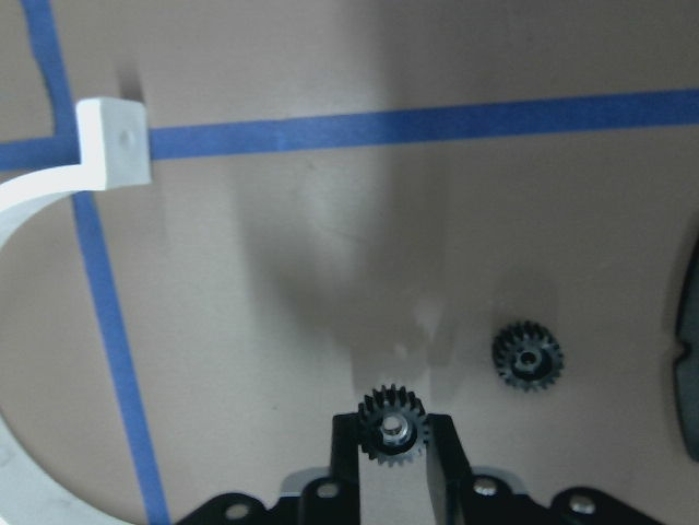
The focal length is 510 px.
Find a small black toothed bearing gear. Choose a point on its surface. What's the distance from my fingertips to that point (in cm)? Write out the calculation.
Where the fingertips would meet: pixel (391, 446), depth ≈ 16.0 cm
Small black toothed bearing gear: pixel (528, 356), depth ≈ 17.5 cm
Forward = object depth - fingertip depth = 17.5 - 16.0 = 1.5 cm
Right of the fingertips ≈ 4.8 cm
Down from the fingertips ≈ -2.6 cm
Distance = √(forward² + right² + down²) = √(1.5² + 4.8² + (-2.6)²) = 5.7 cm
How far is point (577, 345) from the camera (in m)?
0.176
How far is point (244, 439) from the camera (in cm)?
20.1
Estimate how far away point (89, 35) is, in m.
0.161
